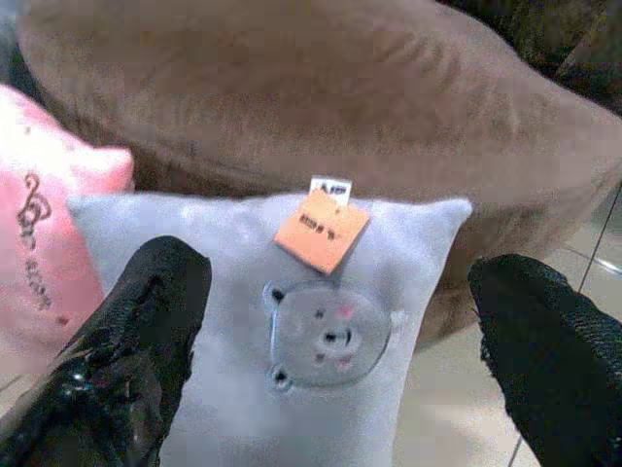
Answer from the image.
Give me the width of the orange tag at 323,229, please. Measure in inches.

1.6 in or so.

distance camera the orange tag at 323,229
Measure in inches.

I'd estimate 9.6 in.

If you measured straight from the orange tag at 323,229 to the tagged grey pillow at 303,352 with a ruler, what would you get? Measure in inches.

I'd say 3.1 in.

